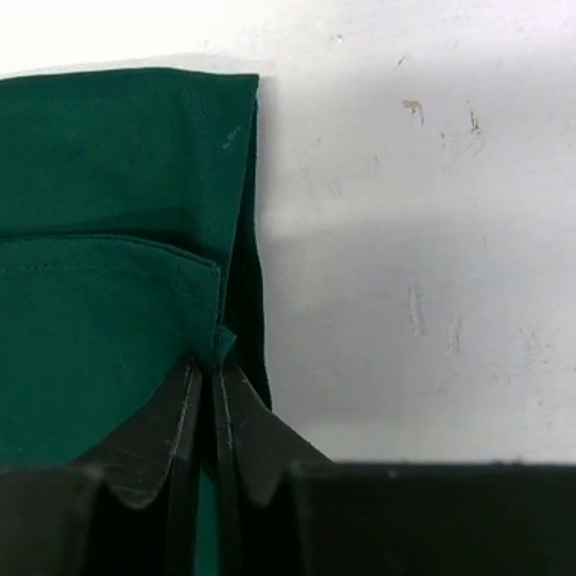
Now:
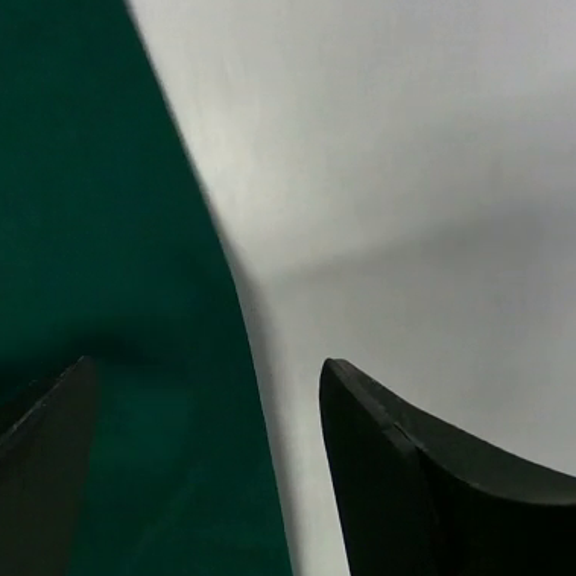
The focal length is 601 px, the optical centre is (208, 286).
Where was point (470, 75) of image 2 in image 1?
out of view
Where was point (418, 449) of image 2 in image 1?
on the gripper
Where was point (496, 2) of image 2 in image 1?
out of view
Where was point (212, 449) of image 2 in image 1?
out of view
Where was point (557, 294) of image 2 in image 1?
out of view
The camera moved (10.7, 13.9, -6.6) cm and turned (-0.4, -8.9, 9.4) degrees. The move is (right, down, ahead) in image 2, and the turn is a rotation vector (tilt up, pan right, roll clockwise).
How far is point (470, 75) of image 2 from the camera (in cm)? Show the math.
In image 1: out of view, so can't triangulate
Depth by eye ~ 20.8 cm
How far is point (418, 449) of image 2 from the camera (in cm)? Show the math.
In image 1: it moves with the camera, so can't triangulate
Depth by eye ~ 8.5 cm
